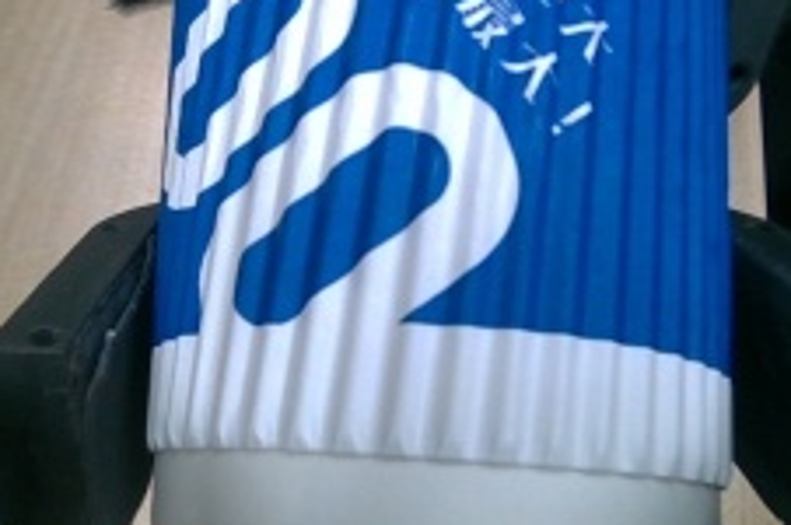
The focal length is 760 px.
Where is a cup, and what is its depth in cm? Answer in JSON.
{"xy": [446, 194], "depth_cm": 5.6}
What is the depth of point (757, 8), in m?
0.102
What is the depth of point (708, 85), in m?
0.066
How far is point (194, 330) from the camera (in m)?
0.062
